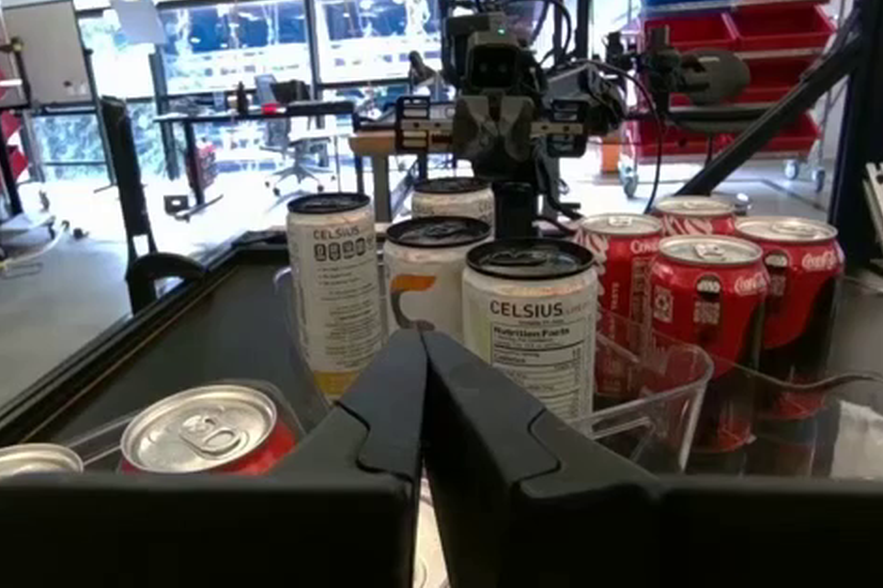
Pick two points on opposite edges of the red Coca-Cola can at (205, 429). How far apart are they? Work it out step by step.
Actual size ≈ 6.5 cm
Edges: (127, 428), (292, 431)
Apparent size = sqrt((292 - 127)^2 + (431 - 428)^2) = 165 px
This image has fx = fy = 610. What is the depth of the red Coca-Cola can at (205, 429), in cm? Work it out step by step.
Distance from the camera = focal length * actual size / apparent size = 610 * 6.5 / 165 = 24.0 cm
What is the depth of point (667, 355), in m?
0.358
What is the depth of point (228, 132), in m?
4.104
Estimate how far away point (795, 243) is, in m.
0.382
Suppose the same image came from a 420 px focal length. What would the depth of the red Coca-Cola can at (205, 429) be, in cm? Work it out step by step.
Distance from the camera = focal length * actual size / apparent size = 420 * 6.5 / 165 = 16.5 cm
